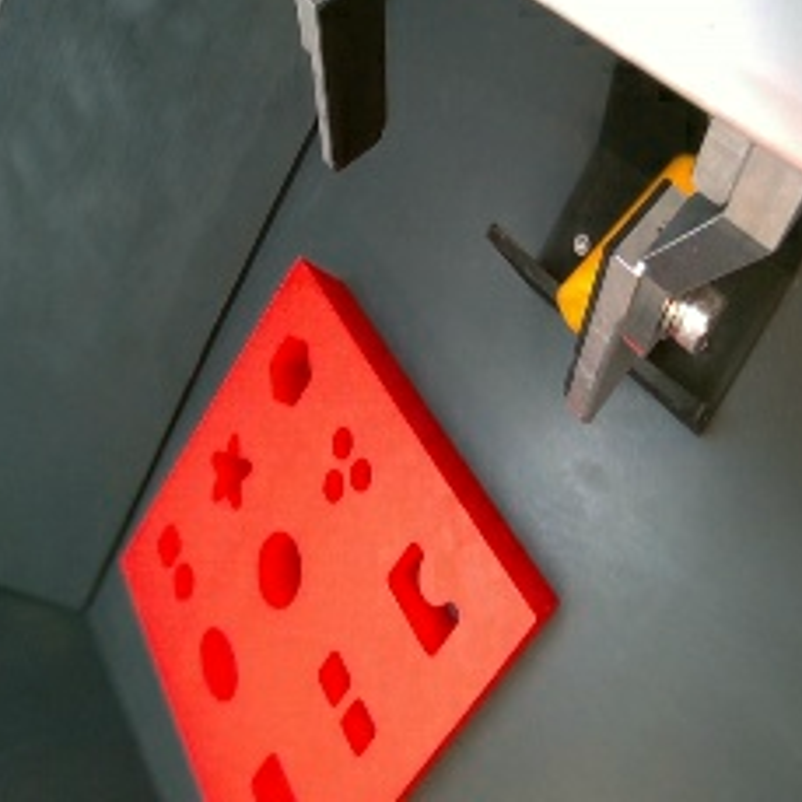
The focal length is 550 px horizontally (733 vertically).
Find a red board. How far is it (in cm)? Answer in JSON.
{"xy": [323, 593], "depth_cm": 32.9}
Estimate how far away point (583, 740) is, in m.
0.30
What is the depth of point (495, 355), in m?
0.35
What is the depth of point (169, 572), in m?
0.39
